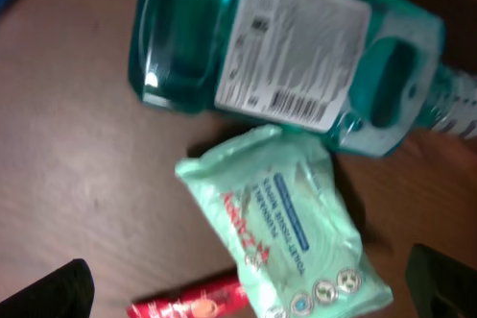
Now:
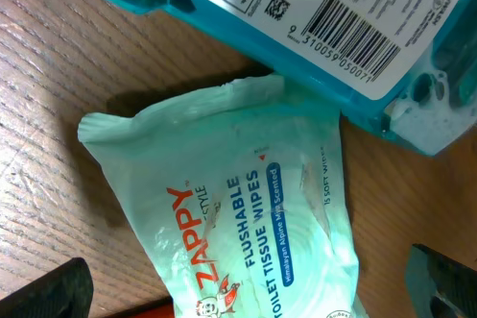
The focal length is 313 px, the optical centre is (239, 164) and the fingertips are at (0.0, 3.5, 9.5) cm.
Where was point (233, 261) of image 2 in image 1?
[264, 232]
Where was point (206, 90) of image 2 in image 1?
[236, 137]
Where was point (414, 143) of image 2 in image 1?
[360, 151]
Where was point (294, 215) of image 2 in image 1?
[297, 203]
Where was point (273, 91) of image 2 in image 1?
[273, 133]
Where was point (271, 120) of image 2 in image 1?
[272, 150]
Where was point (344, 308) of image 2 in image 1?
[350, 266]
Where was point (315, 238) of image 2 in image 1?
[318, 218]
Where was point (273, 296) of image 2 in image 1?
[295, 256]
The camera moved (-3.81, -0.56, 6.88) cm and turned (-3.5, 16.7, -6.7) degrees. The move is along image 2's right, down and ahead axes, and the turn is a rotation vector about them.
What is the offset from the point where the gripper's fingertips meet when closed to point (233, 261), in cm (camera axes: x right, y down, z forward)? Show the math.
In image 1: (264, 232)
Lens distortion: small
Corrected for the turn = (264, 232) rotated by (3.5, -16.7, 6.7) degrees = (165, 211)
Parallax in x = 165 − 233 = -68 px
Pixels from centre = 165 − 239 = -74 px
Depth = (focal length × move right − pixels from centre × move ahead) / parallax = (313 × (-3.81) − (-74) × 6.88) / (-68) = (-1192.53 − (-509.12)) / (-68) = -683.41 / (-68) = 10.1 cm
Right of the camera = (x − centre x) × depth / focal length = (233 − 239) × 10.1 / 313 = -0.2 cm
Down from the camera = (y − centre y) × depth / focal length = (261 − 164) × 10.1 / 313 = 3.1 cm
Offset = (right, down, depth) − fingertips = (-0.2, 3.1, 10.1) − (0.0, 3.5, 9.5) = (-0.2, -0.4, 0.6) cm
Between the fingers? maybe
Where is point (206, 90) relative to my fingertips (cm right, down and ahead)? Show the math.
In image 1: (236, 137)
Lens distortion: small
Corrected for the turn = (236, 137) rotated by (3.5, -16.7, 6.7) degrees = (146, 110)
Parallax in x = 146 − 206 = -60 px
Pixels from centre = 146 − 239 = -93 px
Depth = (focal length × move right − pixels from centre × move ahead) / parallax = (313 × (-3.81) − (-93) × 6.88) / (-60) = (-1192.53 − (-639.84)) / (-60) = -552.69 / (-60) = 9.2 cm
Right of the camera = (x − centre x) × depth / focal length = (206 − 239) × 9.2 / 313 = -1.0 cm
Down from the camera = (y − centre y) × depth / focal length = (90 − 164) × 9.2 / 313 = -2.2 cm
Offset = (right, down, depth) − fingertips = (-1.0, -2.2, 9.2) − (0.0, 3.5, 9.5) = (-1.0, -5.7, -0.3) cm
Between the fingers? no
